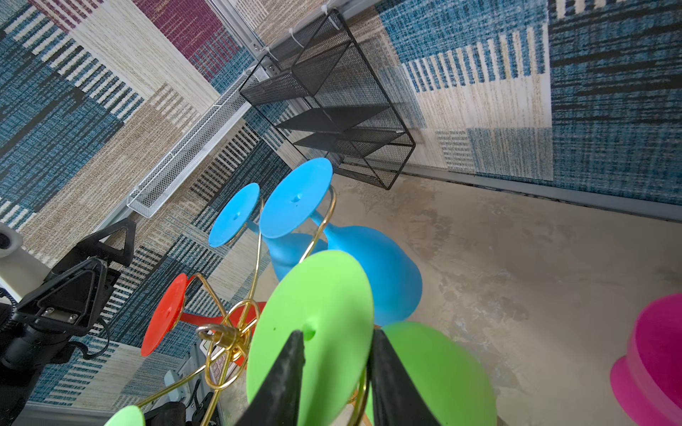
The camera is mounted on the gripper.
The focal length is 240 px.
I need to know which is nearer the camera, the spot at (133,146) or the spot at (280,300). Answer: the spot at (280,300)
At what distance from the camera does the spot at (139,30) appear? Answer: 0.55 metres
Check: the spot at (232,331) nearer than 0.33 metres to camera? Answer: yes
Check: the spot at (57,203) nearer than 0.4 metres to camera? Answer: no
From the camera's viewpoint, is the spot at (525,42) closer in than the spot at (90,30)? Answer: yes
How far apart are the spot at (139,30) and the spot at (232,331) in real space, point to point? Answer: 0.71 metres
